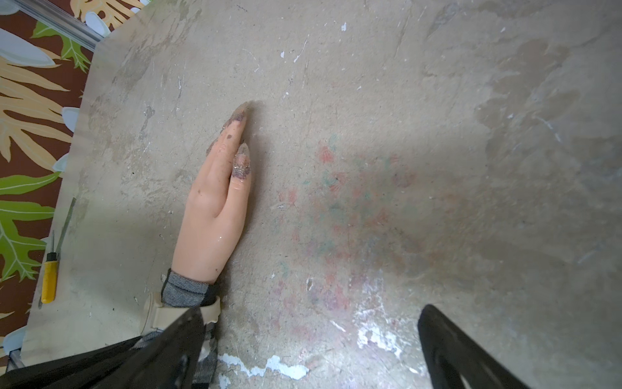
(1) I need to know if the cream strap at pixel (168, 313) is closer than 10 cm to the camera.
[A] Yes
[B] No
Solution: B
